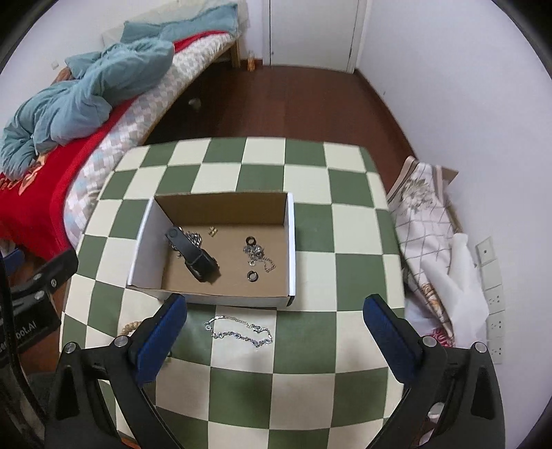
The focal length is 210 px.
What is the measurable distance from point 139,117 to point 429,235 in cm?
97.0

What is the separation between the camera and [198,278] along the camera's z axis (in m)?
0.261

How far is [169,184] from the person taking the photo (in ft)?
1.127

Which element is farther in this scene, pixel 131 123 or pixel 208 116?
pixel 208 116

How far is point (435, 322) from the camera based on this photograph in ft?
1.563

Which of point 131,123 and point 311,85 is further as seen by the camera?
point 311,85

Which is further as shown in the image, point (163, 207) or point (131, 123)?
point (131, 123)

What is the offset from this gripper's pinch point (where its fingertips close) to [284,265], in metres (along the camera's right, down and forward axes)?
(0.012, 0.004, 0.149)

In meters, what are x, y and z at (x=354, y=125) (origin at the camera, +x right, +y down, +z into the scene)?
(0.508, -0.694, 1.158)

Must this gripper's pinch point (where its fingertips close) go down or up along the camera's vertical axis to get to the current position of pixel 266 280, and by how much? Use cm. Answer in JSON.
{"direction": "down", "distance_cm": 2.3}

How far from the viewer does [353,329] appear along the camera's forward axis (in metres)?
0.240

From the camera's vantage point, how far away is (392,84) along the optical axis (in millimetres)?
1046

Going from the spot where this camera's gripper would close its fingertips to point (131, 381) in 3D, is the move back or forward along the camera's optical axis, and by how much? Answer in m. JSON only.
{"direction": "back", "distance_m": 0.085}

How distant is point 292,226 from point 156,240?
177 millimetres

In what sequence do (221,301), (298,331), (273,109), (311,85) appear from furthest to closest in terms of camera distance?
(311,85) → (273,109) → (298,331) → (221,301)

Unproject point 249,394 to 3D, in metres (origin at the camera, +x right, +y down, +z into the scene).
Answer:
(-0.030, 0.192, 0.203)

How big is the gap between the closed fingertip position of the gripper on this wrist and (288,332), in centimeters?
13.9

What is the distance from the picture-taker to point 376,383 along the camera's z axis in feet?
0.666

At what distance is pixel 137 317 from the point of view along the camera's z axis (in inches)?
9.42

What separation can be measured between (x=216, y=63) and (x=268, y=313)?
2419 millimetres

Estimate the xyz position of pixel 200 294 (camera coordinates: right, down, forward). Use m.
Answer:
(-0.071, 0.058, 0.192)

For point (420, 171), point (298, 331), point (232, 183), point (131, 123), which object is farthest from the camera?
point (420, 171)

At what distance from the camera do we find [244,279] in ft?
0.884

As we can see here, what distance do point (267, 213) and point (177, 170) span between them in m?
0.212

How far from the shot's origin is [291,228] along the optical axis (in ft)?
0.731

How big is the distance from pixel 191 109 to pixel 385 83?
1.444 m

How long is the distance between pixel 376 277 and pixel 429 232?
0.450 meters
